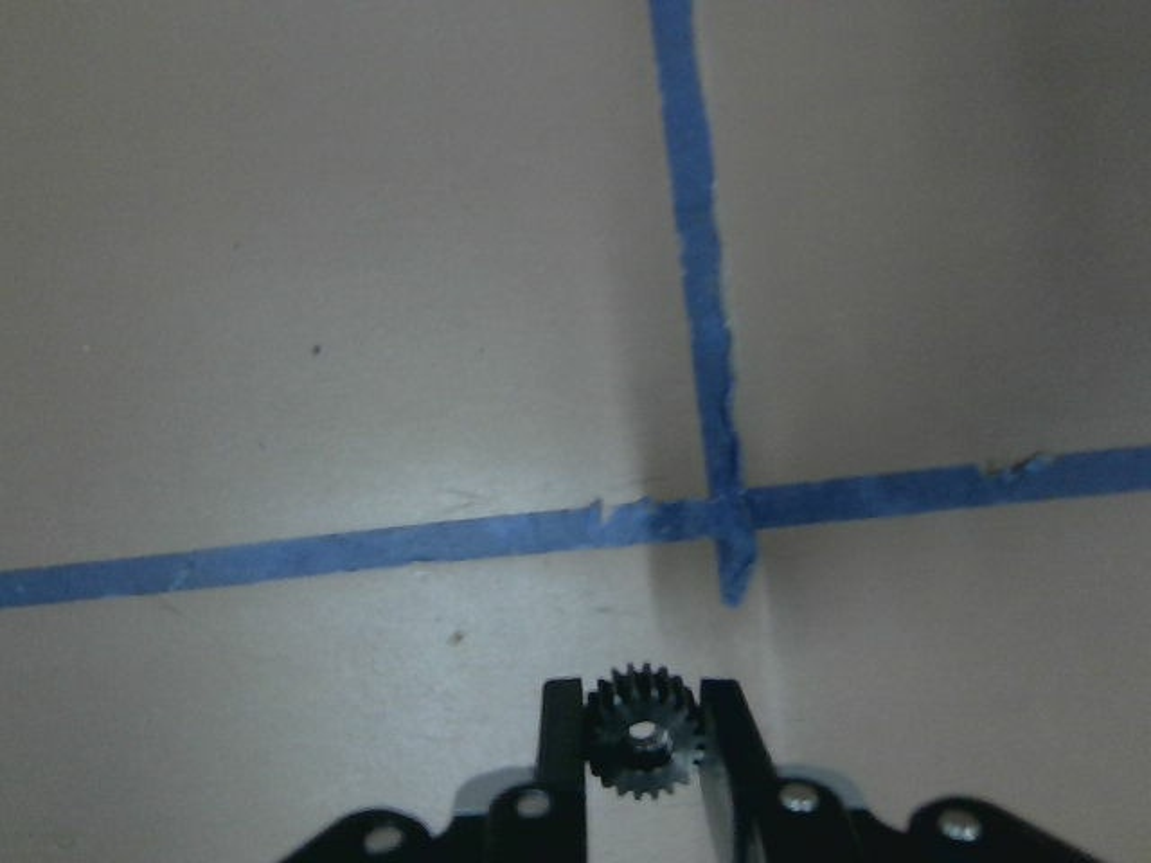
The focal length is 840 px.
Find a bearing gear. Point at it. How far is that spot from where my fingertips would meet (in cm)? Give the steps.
Where the fingertips would meet: pixel (641, 734), depth ≈ 16.0 cm
Bearing gear: pixel (644, 720), depth ≈ 14.7 cm
Forward = object depth − fingertip depth = 14.7 − 16.0 = -1.3 cm
Right of the fingertips ≈ 0.0 cm
Down from the fingertips ≈ -0.7 cm
Straight-line distance = √(forward² + right² + down²) = √((-1.3)² + 0.0² + (-0.7)²) = 1.5 cm
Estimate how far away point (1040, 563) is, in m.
0.19
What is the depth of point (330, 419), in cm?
20.6
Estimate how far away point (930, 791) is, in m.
0.20
